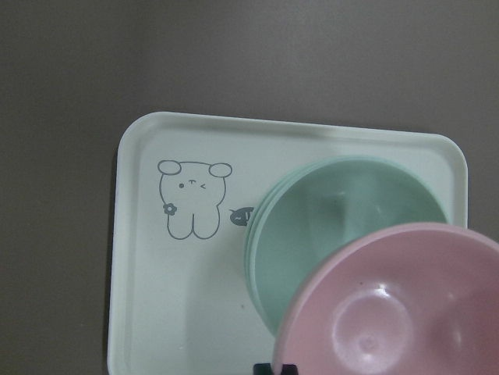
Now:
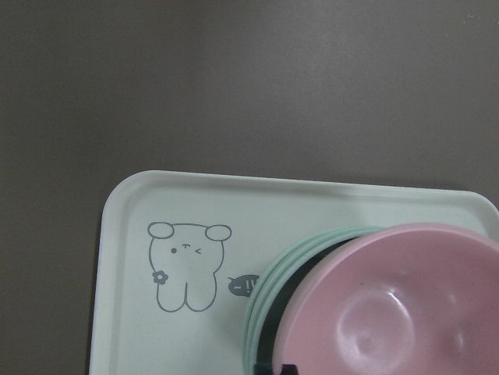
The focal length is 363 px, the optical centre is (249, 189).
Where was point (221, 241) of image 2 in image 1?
[223, 178]
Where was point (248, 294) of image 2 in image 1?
[246, 224]
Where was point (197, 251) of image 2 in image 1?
[202, 186]
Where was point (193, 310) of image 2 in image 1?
[200, 238]
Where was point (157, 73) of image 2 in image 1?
[162, 24]
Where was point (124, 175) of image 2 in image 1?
[134, 117]
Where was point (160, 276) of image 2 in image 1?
[169, 208]
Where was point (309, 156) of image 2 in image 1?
[299, 103]
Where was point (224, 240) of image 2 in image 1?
[226, 176]
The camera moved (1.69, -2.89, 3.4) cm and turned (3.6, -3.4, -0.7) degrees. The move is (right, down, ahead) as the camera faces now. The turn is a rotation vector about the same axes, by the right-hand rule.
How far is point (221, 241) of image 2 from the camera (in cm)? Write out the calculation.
Same point in image 1: (223, 178)
Lens distortion: small
With the camera's turn undone = (223, 178) rotated by (-3.6, 3.4, 0.7) degrees = (245, 201)
Disparity in y = 201 - 241 = -40 px
Pixels from centre = 201 - 189 = 12 px
Depth = (focal length * move down - pixels from centre * move ahead) / disparity = (363 * (-2.89) - 12 * 3.4) / (-40) = (-1049.07 - 40.8) / (-40) = -1089.87 / (-40) = 27.2 cm
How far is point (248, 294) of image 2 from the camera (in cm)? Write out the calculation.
Same point in image 1: (246, 224)
Lens distortion: small
With the camera's turn undone = (246, 224) rotated by (-3.6, 3.4, 0.7) degrees = (267, 247)
Disparity in y = 247 - 294 = -47 px
Pixels from centre = 247 - 189 = 58 px
Depth = (focal length * move down - pixels from centre * move ahead) / disparity = (363 * (-2.89) - 58 * 3.4) / (-47) = (-1049.07 - 197.2) / (-47) = -1246.27 / (-47) = 26.5 cm
